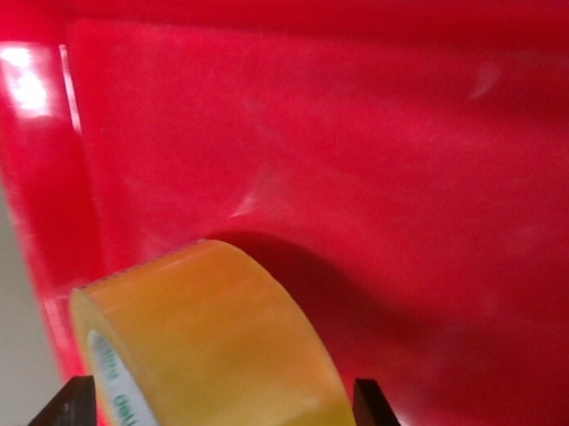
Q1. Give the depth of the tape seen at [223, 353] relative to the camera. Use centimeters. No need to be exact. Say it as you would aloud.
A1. twelve centimetres

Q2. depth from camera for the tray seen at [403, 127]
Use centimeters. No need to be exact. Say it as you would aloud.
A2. twelve centimetres

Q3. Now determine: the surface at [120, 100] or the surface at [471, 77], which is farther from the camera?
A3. the surface at [120, 100]

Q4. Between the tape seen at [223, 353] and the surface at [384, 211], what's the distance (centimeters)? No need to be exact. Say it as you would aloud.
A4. six centimetres

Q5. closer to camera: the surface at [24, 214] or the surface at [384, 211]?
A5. the surface at [384, 211]

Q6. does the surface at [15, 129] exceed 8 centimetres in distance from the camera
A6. yep

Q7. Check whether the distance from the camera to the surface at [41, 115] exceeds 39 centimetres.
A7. nope

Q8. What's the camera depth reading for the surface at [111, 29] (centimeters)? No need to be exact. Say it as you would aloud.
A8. sixteen centimetres

